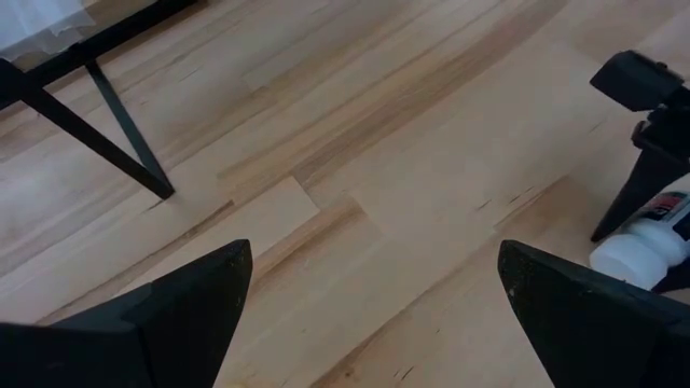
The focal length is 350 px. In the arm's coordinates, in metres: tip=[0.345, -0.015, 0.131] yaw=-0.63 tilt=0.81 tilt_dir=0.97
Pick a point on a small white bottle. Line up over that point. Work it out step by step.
Small white bottle: at (636, 257)
Spot straight below the gripper: (370, 319)
Offset right in the picture ≈ 0.158 m
Offset up in the picture ≈ 0.027 m
Picture right, in the arm's axes = (cos(yaw), sin(yaw)) = (cos(-0.63), sin(-0.63)) = (0.808, -0.589)
Picture up, in the arm's axes = (-sin(yaw), cos(yaw)) = (0.589, 0.808)
Move = offset right · picture right + offset up · picture up = 0.158 · (0.808, -0.589) + 0.027 · (0.589, 0.808) = (0.144, -0.071) m
Target = tip + move = (0.345, -0.015) + (0.144, -0.071) = (0.489, -0.086) m
Distance to move = √(0.144² + (-0.071)²) = 0.161 m
Lined up already (within 0.02 m)? 0.161 ≥ 0.02, so no
